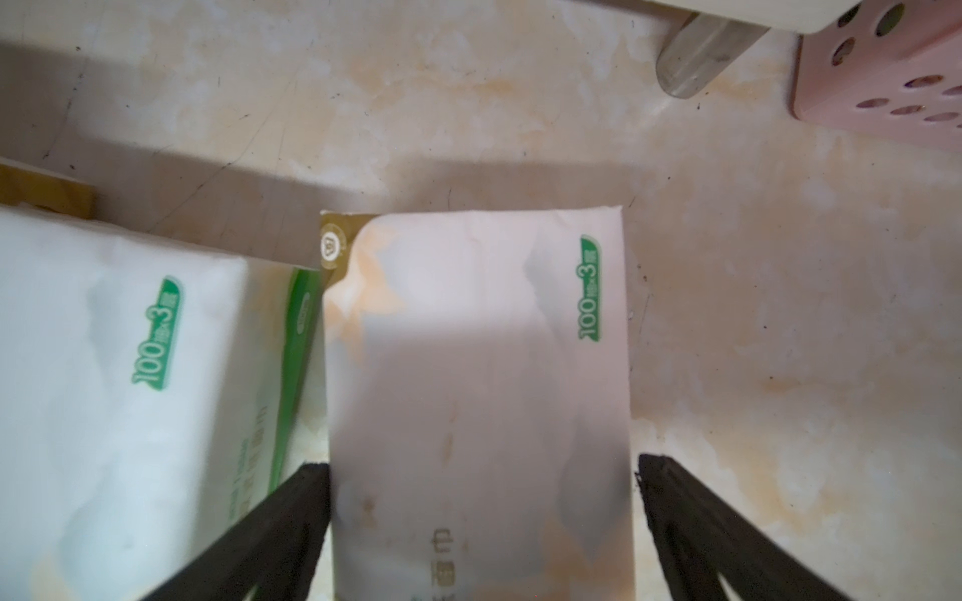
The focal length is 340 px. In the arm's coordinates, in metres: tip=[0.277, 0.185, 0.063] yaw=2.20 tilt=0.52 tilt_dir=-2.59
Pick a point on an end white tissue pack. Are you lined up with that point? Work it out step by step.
End white tissue pack: at (155, 334)
Where the gripper would land: (479, 425)
Error right in the image ~ -0.089 m
Error up in the image ~ 0.040 m
Image right, in the arm's axes = (cos(yaw), sin(yaw)) = (cos(2.20), sin(2.20)) = (-0.589, 0.808)
Image up, in the arm's axes = (-sin(yaw), cos(yaw)) = (-0.808, -0.589)
Move = error right * image right + error up * image up = -0.089 * (-0.589, 0.808) + 0.040 * (-0.808, -0.589) = (0.020, -0.095) m
Goal = tip + move = (0.277, 0.185) + (0.020, -0.095) = (0.297, 0.090) m
Distance to move = sqrt(0.020**2 + (-0.095)**2) = 0.097 m
Lined up (within 0.02 m)? 0.097 >= 0.02, so no
